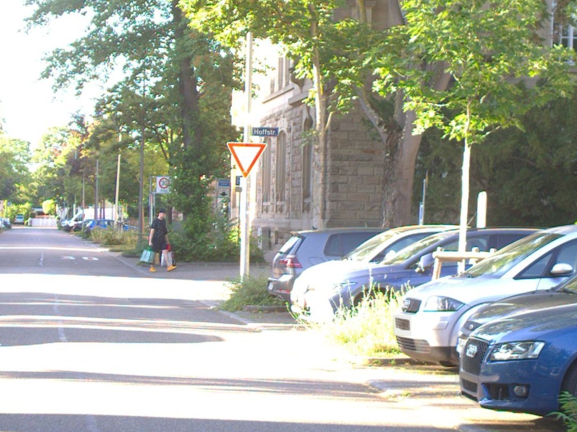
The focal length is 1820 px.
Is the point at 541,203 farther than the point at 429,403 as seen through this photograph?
Yes

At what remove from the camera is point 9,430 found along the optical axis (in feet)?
43.4

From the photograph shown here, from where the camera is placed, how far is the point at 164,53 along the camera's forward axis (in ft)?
210

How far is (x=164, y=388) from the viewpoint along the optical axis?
1681 cm

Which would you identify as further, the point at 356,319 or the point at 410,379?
the point at 356,319

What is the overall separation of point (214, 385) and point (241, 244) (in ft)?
143

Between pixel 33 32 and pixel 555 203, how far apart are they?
744 inches

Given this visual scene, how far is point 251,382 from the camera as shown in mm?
17703

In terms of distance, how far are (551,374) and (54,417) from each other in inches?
150

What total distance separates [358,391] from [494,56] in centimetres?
571

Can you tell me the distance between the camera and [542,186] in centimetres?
5419

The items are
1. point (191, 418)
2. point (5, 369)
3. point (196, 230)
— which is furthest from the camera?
point (196, 230)

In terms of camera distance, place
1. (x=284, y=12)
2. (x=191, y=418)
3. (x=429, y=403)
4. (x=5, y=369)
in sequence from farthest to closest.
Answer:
(x=284, y=12) > (x=5, y=369) > (x=429, y=403) > (x=191, y=418)

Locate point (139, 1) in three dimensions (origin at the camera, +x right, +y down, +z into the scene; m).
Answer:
(-4.80, -6.87, 58.49)

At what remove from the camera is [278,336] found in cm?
2522

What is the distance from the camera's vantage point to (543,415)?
13.4 m

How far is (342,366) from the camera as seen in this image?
2025 centimetres

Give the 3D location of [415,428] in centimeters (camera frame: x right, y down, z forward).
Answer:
(100, 166, 1434)

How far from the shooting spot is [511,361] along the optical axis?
13.6 metres

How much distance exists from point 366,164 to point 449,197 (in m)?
7.13

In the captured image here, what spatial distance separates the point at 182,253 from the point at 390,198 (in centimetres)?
1051

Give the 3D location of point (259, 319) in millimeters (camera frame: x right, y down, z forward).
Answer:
(-458, 1648, 28940)

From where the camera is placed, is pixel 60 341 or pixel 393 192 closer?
pixel 60 341
